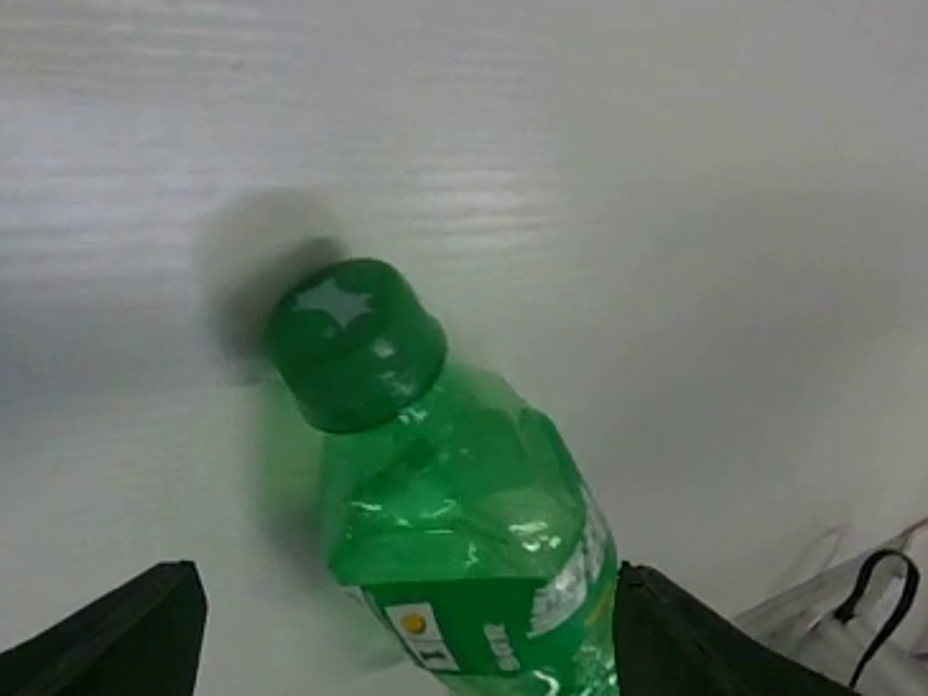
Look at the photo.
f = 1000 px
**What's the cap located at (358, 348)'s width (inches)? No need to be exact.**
About 1 in.

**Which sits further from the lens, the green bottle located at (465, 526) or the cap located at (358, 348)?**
The green bottle, by depth.

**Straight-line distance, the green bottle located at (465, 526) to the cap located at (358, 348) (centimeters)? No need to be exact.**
Around 5 cm, point to point.

